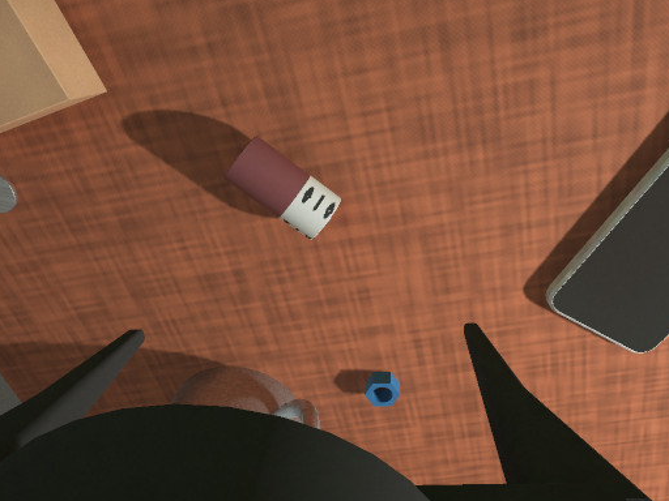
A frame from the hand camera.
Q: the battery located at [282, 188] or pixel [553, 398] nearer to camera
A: battery located at [282, 188]
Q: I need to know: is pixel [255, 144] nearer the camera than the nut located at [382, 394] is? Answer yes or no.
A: Yes
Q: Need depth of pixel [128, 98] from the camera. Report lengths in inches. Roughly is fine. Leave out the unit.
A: 9
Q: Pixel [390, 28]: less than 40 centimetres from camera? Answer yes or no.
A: Yes
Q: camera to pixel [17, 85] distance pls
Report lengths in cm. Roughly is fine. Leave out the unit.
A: 19
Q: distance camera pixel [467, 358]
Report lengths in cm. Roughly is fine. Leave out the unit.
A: 27
